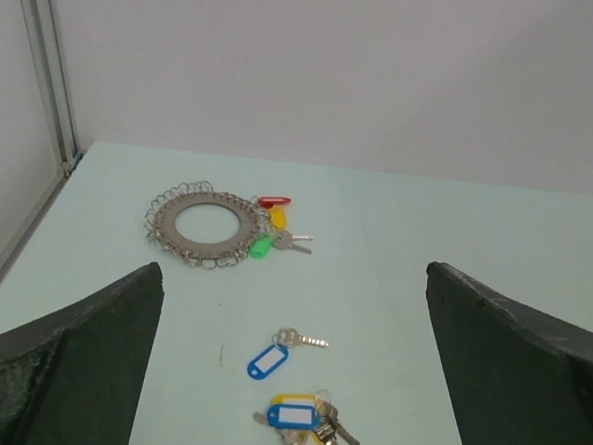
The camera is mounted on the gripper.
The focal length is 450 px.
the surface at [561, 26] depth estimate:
62 centimeters.
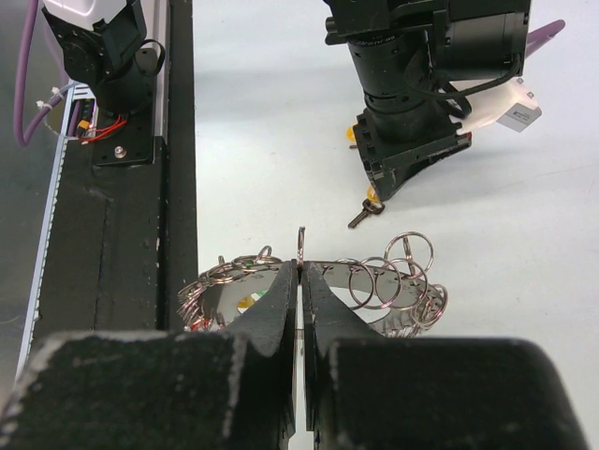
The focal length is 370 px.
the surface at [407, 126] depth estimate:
32 centimeters.
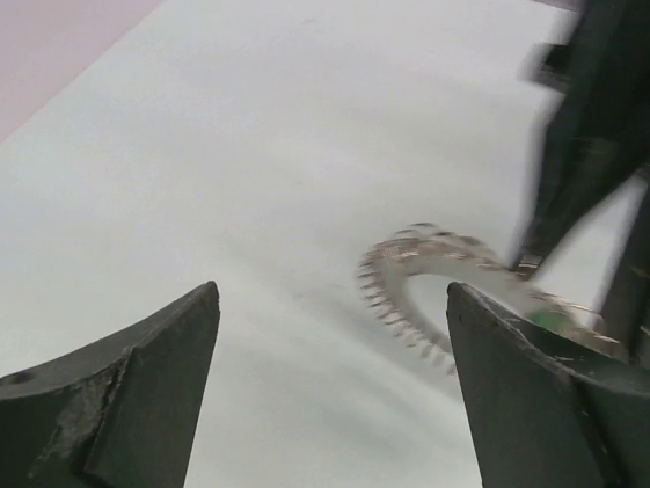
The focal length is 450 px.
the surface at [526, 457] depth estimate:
9 centimeters.
